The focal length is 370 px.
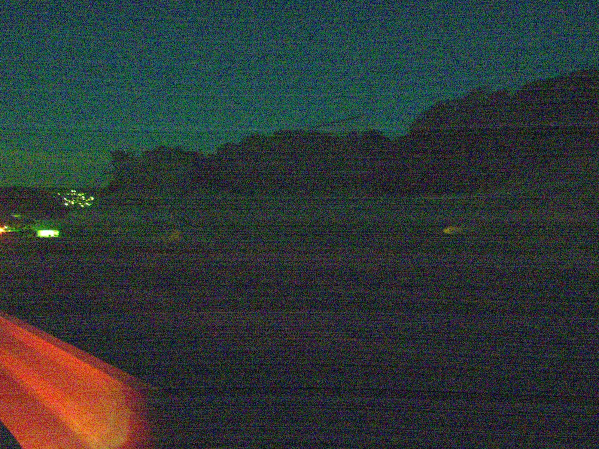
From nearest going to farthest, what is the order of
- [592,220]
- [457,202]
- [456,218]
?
[592,220] → [456,218] → [457,202]

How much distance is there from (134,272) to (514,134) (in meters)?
86.5

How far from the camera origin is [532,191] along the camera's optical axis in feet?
213

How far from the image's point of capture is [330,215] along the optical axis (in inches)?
3161

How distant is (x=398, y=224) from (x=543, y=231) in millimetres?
21044

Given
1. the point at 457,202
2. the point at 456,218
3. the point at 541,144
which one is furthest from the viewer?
the point at 541,144

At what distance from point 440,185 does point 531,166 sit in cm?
1711

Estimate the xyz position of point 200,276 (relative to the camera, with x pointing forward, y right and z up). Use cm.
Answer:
(1141, -309, -156)

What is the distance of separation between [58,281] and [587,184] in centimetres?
7378

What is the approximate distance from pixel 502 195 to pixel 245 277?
6670 cm

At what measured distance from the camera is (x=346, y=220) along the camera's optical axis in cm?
7542

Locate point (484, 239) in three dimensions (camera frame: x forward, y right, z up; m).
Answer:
(57.30, 27.26, -2.19)

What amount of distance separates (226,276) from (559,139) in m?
86.0

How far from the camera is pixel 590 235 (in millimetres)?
51139

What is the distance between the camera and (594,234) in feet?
168

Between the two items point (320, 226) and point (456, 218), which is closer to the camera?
point (456, 218)

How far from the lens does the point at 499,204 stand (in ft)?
213

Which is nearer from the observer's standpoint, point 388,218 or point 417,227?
point 417,227

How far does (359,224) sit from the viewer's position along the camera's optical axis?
72208 millimetres

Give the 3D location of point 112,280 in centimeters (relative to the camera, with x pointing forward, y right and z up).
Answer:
(1060, -547, -159)

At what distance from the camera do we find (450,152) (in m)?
76.9

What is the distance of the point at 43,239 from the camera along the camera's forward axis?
24843 mm

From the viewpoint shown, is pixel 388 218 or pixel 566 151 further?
pixel 566 151
